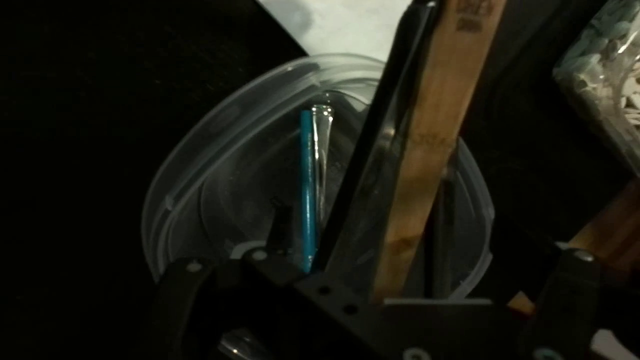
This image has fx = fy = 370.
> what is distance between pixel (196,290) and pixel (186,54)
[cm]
16.0 cm
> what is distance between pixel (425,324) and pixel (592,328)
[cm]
3.5 cm
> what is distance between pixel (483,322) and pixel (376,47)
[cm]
18.6 cm
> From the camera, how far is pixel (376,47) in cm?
23.2 cm
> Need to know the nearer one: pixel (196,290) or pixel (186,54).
Pixel (196,290)
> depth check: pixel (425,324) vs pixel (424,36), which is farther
Pixel (424,36)
